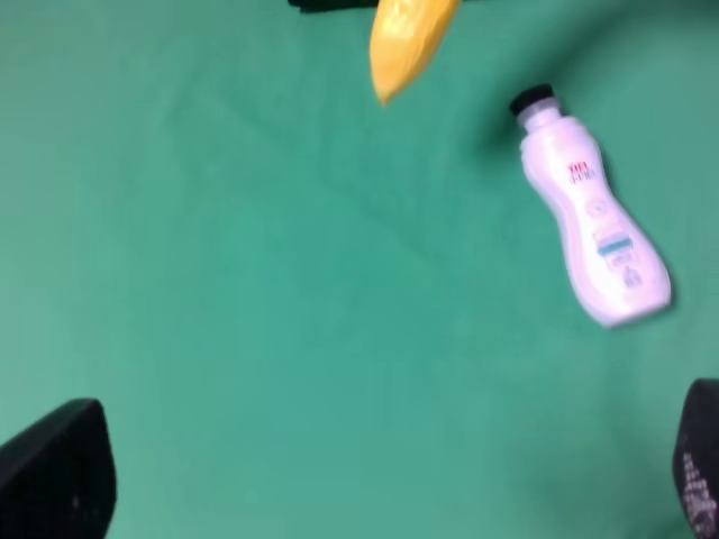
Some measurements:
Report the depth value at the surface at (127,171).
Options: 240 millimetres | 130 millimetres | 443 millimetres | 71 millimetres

443 millimetres

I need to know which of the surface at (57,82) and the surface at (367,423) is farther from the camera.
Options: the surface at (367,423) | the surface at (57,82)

the surface at (57,82)

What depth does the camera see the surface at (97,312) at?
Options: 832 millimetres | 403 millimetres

403 millimetres

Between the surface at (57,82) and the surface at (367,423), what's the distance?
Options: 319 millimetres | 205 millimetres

319 millimetres

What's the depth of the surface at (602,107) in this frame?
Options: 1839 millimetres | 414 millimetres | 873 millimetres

414 millimetres

